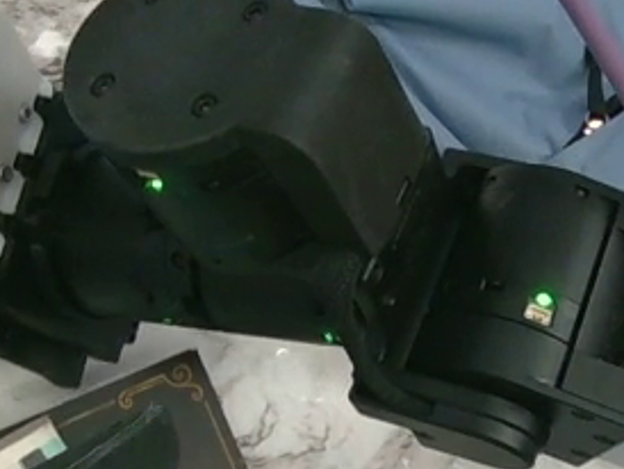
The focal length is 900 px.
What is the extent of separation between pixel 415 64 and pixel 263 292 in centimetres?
23.2

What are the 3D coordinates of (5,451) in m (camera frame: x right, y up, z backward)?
(-0.108, -0.078, -0.334)

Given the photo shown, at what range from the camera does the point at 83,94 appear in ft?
0.70

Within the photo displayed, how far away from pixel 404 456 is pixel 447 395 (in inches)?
8.83

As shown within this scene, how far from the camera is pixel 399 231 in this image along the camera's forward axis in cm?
24.1

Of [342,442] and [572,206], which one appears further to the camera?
[342,442]

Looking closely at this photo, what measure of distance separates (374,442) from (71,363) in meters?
0.16

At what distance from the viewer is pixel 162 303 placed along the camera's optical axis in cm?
28.8

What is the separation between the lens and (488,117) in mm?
467

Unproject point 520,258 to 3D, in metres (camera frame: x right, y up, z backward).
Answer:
(0.056, -0.006, -0.236)

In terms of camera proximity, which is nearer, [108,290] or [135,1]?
[135,1]

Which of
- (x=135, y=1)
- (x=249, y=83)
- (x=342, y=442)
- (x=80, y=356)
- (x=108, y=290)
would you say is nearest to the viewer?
(x=249, y=83)

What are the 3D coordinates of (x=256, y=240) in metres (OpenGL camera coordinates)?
(-0.013, -0.002, -0.231)

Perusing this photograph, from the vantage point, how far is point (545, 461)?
475 millimetres

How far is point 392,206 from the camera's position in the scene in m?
0.23

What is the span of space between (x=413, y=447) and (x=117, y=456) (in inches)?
13.53

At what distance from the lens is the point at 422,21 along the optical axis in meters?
0.46

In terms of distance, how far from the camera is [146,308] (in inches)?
11.58

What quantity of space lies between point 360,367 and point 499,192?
0.06 metres

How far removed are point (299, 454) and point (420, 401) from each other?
0.673 ft

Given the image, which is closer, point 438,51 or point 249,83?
point 249,83

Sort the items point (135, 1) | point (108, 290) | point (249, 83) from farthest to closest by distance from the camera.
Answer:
1. point (108, 290)
2. point (135, 1)
3. point (249, 83)

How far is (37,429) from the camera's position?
34.1 centimetres
